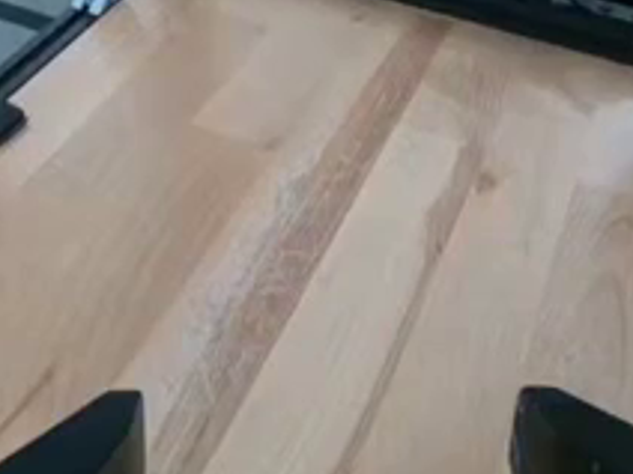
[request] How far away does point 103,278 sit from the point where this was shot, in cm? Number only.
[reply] 41.1
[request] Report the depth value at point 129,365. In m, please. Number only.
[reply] 0.377
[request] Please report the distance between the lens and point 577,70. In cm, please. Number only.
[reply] 60.1
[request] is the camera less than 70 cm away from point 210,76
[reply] Yes.
